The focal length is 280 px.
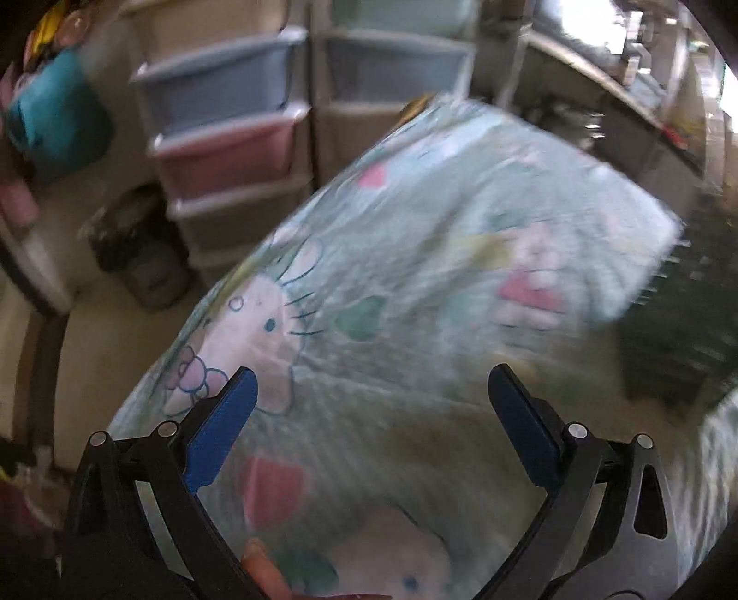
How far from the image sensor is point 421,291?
15.1cm

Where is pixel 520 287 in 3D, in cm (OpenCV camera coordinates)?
(9.3, -0.4, 15.7)

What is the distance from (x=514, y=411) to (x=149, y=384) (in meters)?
0.17

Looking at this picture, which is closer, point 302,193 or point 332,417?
point 332,417

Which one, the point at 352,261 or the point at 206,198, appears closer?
the point at 352,261

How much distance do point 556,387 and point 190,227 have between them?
0.70 metres

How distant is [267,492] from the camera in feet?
0.28

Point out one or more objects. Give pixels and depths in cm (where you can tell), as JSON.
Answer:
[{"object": "pale green cartoon-print cloth", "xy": [415, 259], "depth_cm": 16.4}, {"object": "dark bag", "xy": [134, 240], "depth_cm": 54.9}, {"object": "dark mat", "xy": [683, 323]}]

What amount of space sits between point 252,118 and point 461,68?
435mm

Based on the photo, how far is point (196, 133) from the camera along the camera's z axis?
391mm

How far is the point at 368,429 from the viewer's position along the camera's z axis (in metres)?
0.11

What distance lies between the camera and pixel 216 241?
62.0cm

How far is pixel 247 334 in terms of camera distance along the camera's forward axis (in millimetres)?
128

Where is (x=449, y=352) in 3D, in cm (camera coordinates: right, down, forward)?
(3.8, 2.8, 13.1)

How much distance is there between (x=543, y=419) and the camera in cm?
6.7

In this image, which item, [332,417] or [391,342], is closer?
[332,417]

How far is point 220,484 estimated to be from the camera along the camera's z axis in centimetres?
8.5

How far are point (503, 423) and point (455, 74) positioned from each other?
640mm
